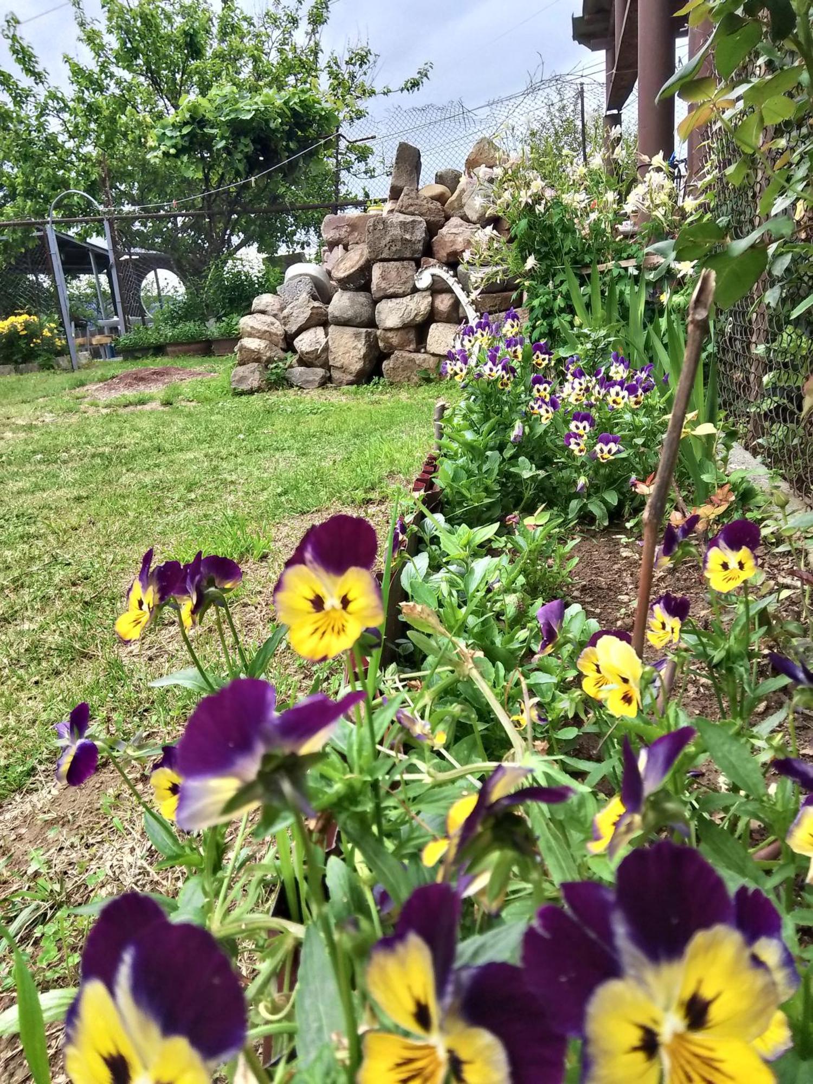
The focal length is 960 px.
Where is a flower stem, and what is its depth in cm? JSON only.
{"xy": [330, 944], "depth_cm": 20.6}
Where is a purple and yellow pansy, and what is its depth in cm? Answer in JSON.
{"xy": [250, 751], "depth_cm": 19.7}
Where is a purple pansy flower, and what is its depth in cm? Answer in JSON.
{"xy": [663, 971], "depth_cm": 18.0}
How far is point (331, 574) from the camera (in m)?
0.251
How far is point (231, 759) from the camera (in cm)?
19.6
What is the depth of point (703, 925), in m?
0.179
